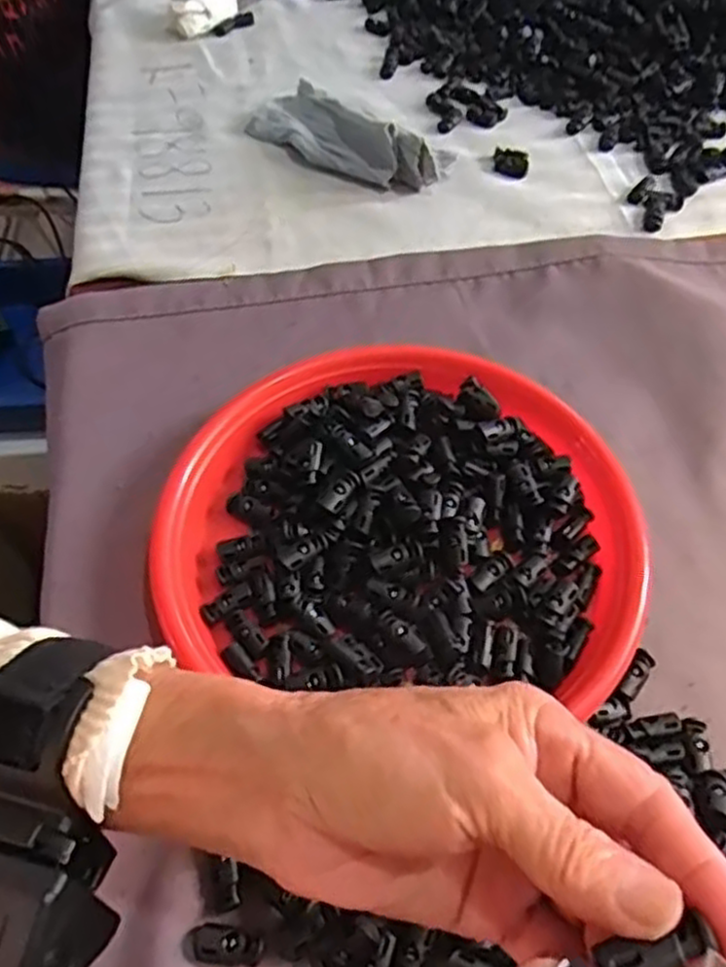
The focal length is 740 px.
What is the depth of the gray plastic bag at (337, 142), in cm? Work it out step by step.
Edges: (266, 101), (435, 183)
Actual size: about 15.5 cm
Size in pixels = sqrt((435 - 266)^2 + (183 - 101)^2) = 188 px
Distance = focal length * actual size / size in pixels = 740 * 15.5 / 188 = 61.0 cm
